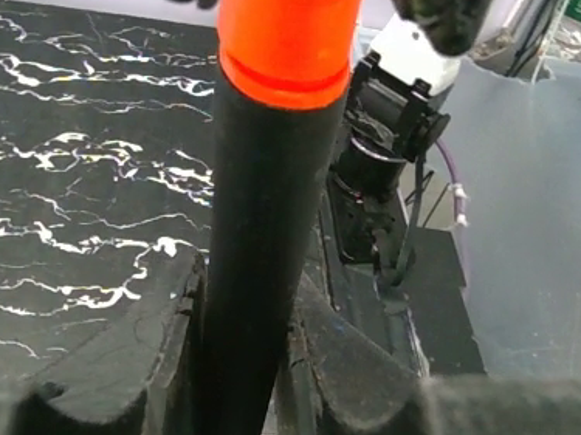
Estimate the camera's range to point (130, 123). 0.642 m.
I want to know how far point (11, 82) is from point (549, 198). 0.565 m.
Tell me which of point (98, 375) and point (363, 257) sits nearer to the lens. Point (98, 375).
Can you tell how far point (31, 342) is from the camera? 0.469 m.
what is distance between point (130, 123) and point (31, 342) 0.252 m.
Out of point (549, 198) and point (522, 294), which one is the farther away? Point (549, 198).
